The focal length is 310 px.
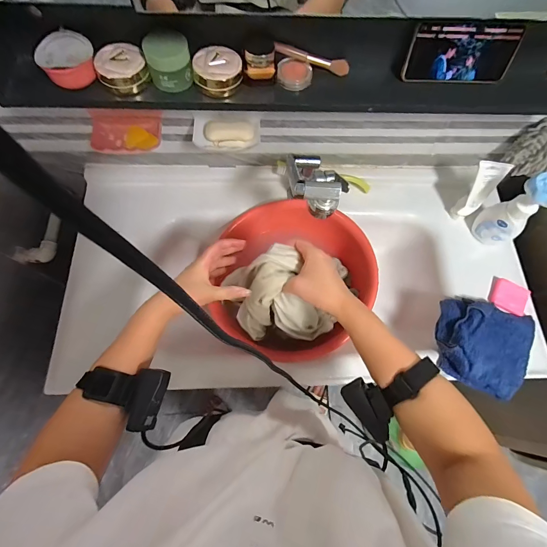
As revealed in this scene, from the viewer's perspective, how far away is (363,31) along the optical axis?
512mm

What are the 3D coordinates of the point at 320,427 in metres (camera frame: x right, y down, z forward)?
(0.077, 0.249, 0.498)

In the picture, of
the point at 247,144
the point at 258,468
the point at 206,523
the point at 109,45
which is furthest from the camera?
the point at 247,144

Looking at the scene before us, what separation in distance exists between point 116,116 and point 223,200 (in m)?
0.29

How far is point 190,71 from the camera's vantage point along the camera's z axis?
18.21 inches

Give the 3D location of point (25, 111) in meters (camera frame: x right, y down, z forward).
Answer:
(-0.476, -0.311, 0.593)

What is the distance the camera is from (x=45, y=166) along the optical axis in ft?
2.54

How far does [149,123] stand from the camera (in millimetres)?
663

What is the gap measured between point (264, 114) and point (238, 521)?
2.114ft

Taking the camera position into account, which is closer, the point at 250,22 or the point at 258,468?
the point at 258,468

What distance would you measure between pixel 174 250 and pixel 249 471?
0.54 metres

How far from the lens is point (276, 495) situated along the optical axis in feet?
1.00

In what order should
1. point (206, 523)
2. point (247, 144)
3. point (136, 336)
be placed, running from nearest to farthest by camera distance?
point (206, 523), point (136, 336), point (247, 144)

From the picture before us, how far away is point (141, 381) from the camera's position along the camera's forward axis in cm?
37.5

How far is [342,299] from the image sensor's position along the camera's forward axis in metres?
0.40

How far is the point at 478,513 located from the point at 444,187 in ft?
2.57

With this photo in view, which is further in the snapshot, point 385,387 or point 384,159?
point 384,159

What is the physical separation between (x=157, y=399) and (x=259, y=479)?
0.15 metres

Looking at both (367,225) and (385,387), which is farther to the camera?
(367,225)

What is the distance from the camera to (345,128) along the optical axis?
0.65 m

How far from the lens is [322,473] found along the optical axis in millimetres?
328

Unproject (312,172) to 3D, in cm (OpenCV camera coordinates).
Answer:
(8.2, -21.1, 64.5)

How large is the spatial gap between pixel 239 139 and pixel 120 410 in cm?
50.6
